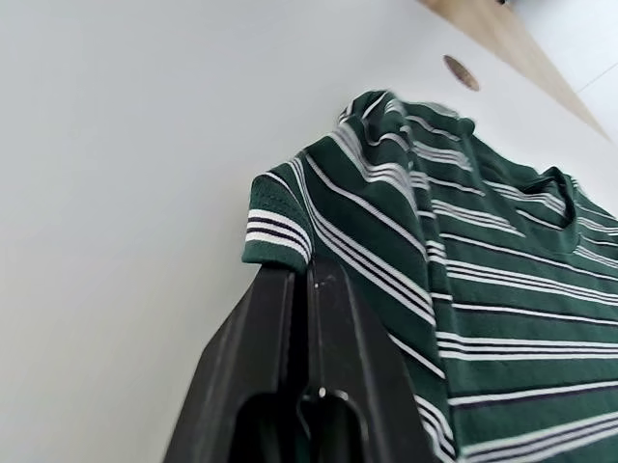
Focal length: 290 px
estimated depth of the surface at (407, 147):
6.0 inches
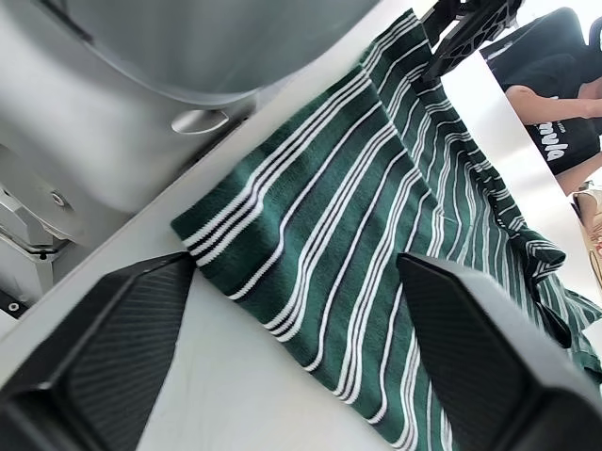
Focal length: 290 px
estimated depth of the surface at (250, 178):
4.2 inches
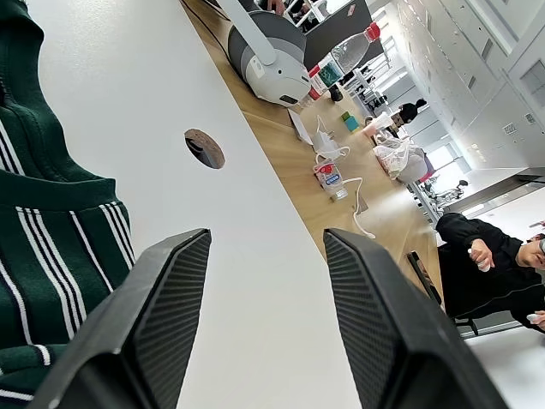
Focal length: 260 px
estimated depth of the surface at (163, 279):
2.5 inches
